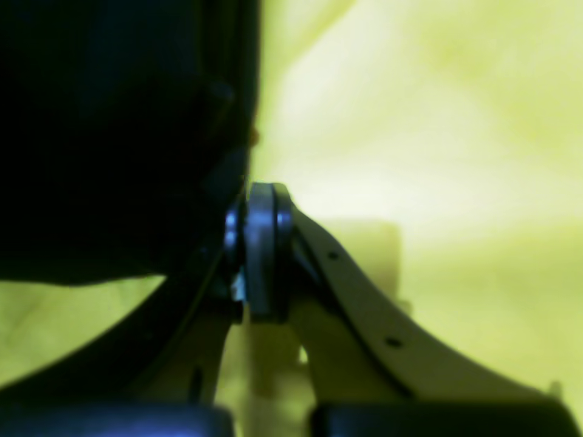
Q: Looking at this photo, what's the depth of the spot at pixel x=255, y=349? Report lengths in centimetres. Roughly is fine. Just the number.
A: 14
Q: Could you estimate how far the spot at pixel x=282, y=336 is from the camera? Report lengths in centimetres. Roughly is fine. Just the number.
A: 14
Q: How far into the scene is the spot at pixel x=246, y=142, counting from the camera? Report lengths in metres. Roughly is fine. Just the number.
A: 0.13
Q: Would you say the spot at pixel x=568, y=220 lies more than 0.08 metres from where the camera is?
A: yes
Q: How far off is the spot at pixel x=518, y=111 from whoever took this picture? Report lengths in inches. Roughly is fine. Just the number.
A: 5
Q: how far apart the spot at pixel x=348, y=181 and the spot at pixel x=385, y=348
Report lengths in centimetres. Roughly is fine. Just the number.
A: 9
